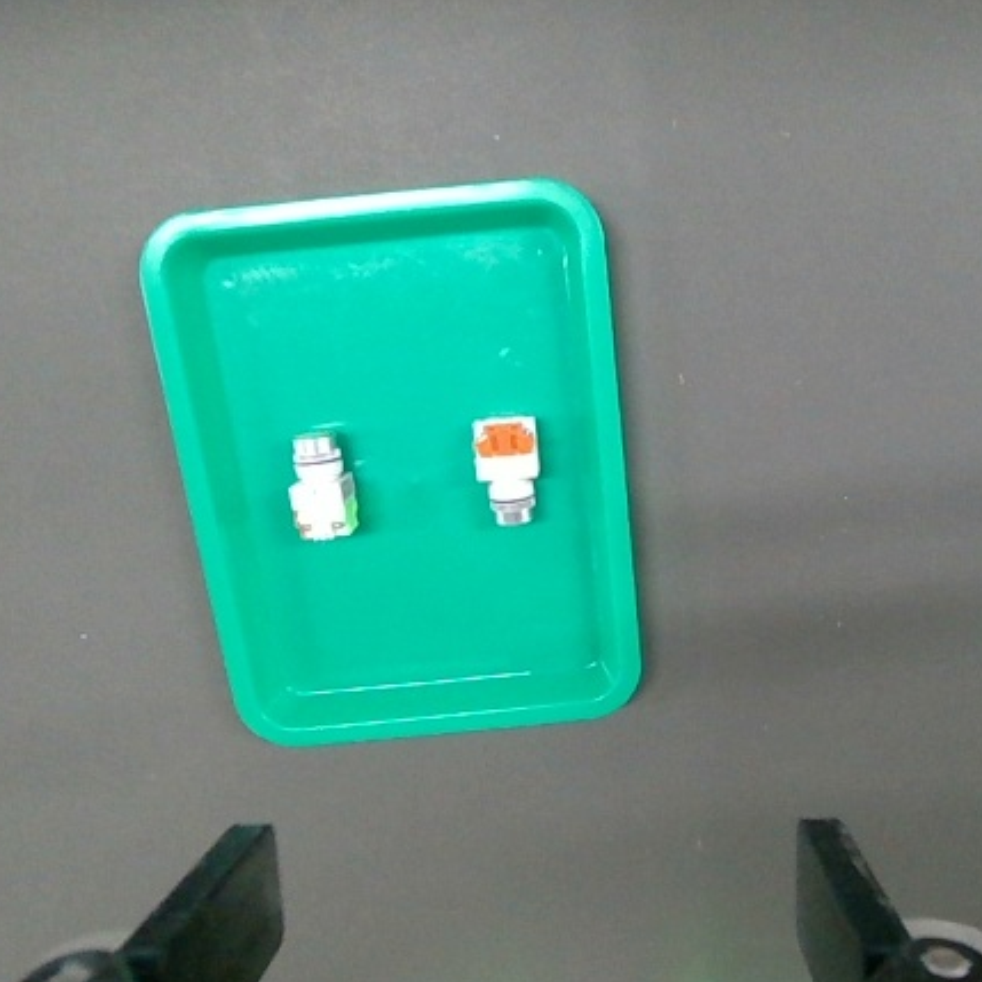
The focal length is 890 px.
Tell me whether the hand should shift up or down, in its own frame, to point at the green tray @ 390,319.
You'd move up.
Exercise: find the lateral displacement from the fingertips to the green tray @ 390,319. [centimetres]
Approximately 11.5 centimetres left.
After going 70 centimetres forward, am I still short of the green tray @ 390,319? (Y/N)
N.
